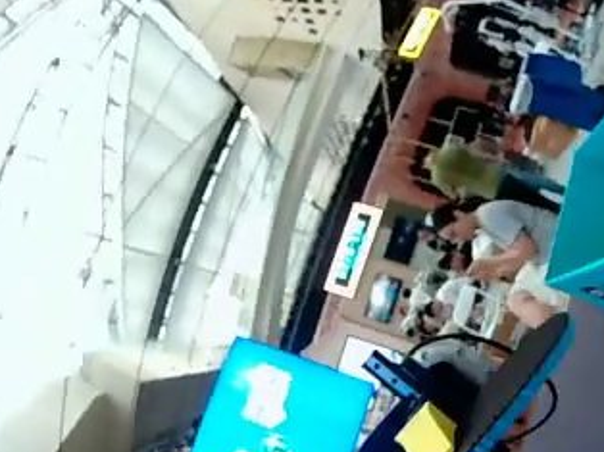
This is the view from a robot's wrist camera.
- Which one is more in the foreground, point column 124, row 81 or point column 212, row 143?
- Point column 124, row 81
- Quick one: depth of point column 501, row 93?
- Approximately 19.9 feet
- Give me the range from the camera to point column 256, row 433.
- Approximately 4.8 feet
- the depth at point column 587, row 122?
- Approximately 9.3 feet
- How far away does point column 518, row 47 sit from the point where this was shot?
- Approximately 13.7 feet
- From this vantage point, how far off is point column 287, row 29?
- Approximately 21.3 feet
